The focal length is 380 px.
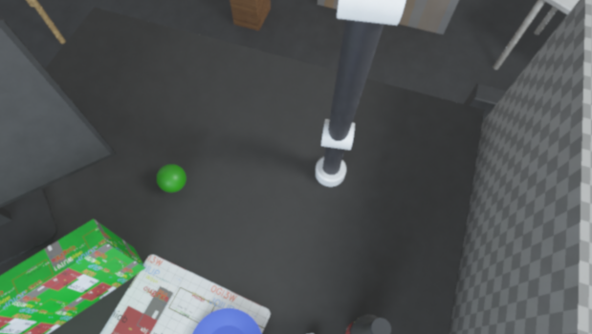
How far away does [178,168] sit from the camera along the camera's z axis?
89.4 cm

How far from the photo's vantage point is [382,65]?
81.59 inches

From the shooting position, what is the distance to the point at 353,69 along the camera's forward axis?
486mm

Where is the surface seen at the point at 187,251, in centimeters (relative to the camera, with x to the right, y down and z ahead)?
(-24.6, 19.3, 85.7)

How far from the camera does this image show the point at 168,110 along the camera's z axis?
3.403 feet

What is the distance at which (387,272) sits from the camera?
33.05 inches

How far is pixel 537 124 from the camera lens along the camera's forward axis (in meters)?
0.748

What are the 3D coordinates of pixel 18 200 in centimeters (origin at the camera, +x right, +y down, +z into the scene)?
(-66.1, 8.1, 90.1)

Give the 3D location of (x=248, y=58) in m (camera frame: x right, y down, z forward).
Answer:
(-0.140, -0.315, 1.124)

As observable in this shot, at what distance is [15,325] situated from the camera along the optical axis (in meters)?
0.671

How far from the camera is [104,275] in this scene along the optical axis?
2.433 ft

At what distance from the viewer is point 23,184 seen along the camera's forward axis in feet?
2.613
